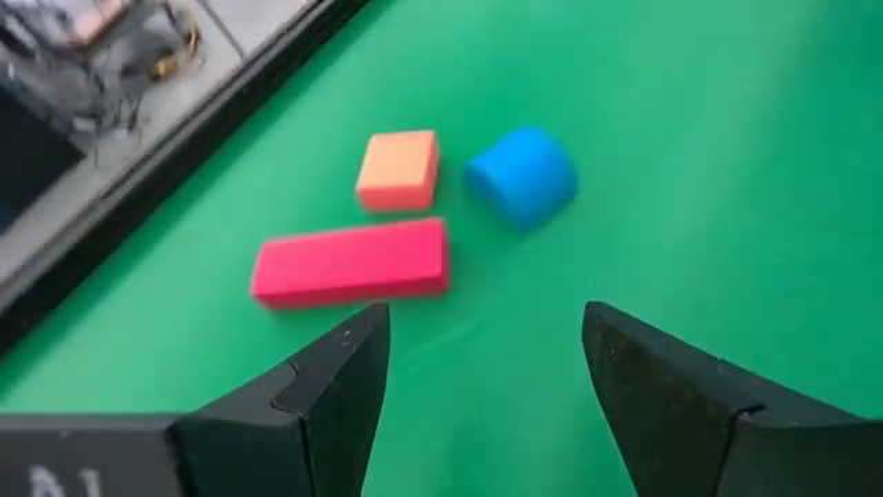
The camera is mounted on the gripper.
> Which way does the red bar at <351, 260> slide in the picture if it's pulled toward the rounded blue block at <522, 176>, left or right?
Right.
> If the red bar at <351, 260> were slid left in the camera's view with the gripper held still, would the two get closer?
No.
